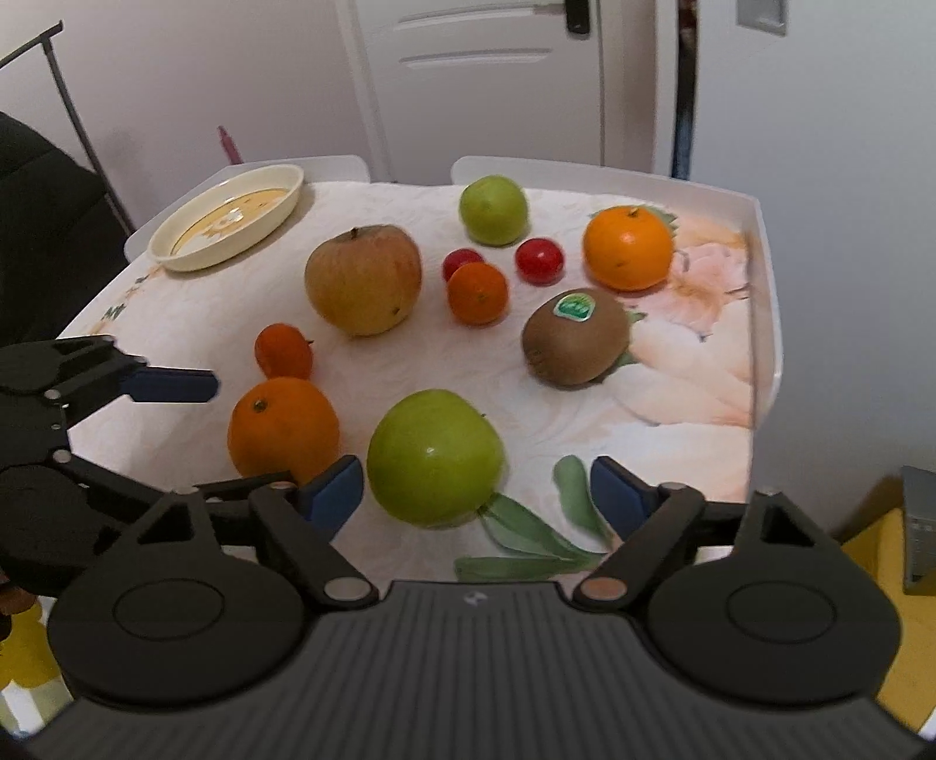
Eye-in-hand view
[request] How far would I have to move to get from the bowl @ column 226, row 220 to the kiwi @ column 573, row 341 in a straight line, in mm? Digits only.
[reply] 448
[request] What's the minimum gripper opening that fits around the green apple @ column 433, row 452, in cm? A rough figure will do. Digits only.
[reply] 5
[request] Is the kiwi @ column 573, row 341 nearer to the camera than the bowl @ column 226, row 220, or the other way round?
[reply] kiwi
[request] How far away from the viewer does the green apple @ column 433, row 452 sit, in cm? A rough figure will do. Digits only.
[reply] 16
